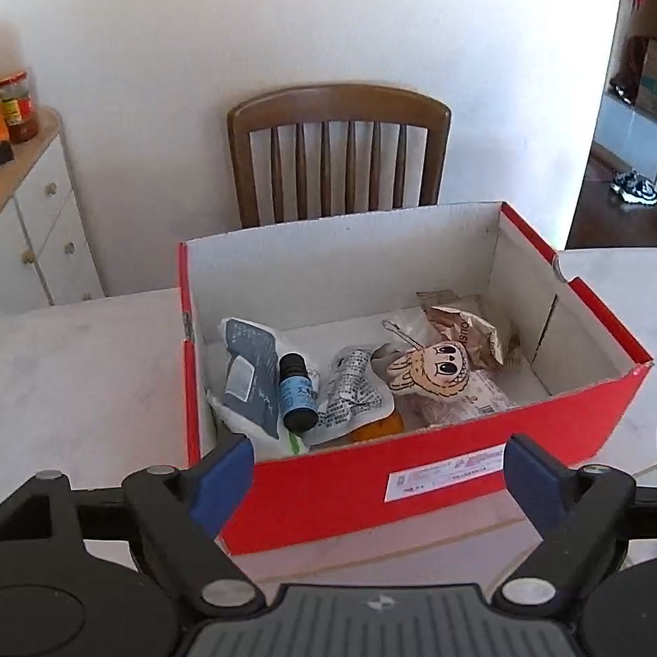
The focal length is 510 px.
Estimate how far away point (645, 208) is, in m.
2.383
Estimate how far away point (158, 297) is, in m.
0.478
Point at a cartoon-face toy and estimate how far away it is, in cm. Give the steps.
Pixel: (436, 371)
Opposite edges: (388, 381), (469, 366)
Apparent span = sqrt((469 - 388)^2 + (381 - 366)^2) = 82 px
True span ≈ 5.6 cm
Distance = focal length * true span / apparent span = 510 * 5.6 / 82 = 34.8 cm
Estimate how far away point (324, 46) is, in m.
0.923
